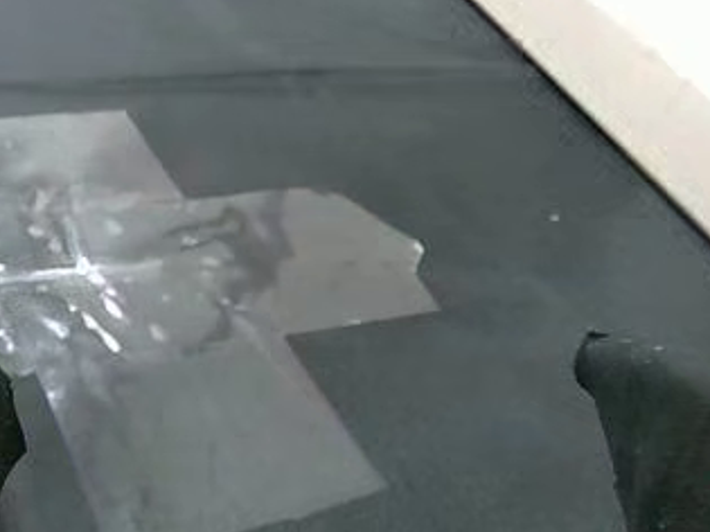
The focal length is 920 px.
Compute the depth of the spot at pixel column 494, row 318 in camera coordinates. (Unit: m)
It's about 0.242 m away.
How far back from the lens is the spot at pixel column 336, row 147? (Unit: m)
Roughly 0.296 m.
Okay, the spot at pixel column 697, row 145 versus the spot at pixel column 287, row 16: which one's closer to the camera?
The spot at pixel column 697, row 145, I think.
Who's farther from the camera here, the spot at pixel column 614, row 46 or the spot at pixel column 228, row 431?
The spot at pixel column 614, row 46 is more distant.
Estimate the real-world distance between the spot at pixel column 336, row 147 and the spot at pixel column 614, row 46. (Unit: m)
I'd say 0.125 m.
